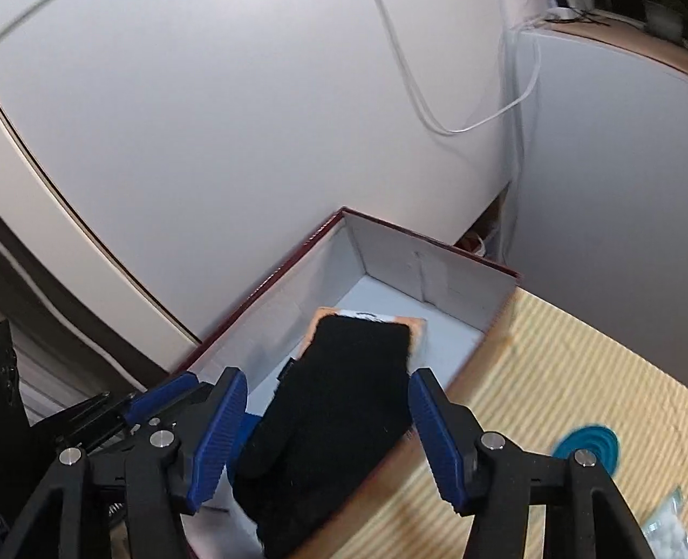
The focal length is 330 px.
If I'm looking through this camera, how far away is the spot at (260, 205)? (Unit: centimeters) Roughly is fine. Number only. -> 27
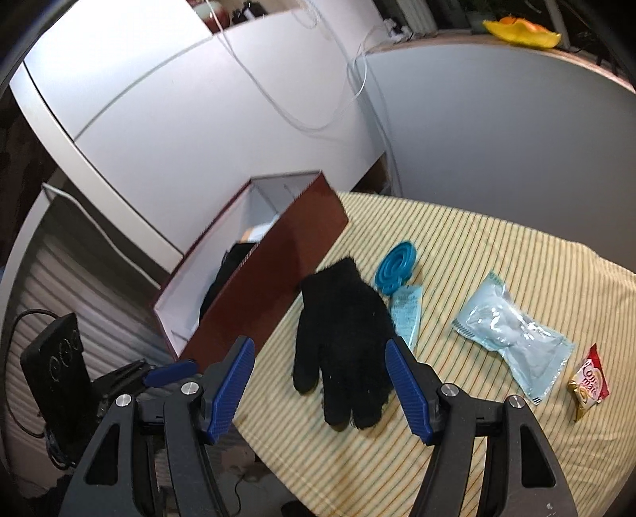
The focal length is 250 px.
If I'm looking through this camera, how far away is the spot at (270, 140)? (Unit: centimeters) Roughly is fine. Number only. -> 42
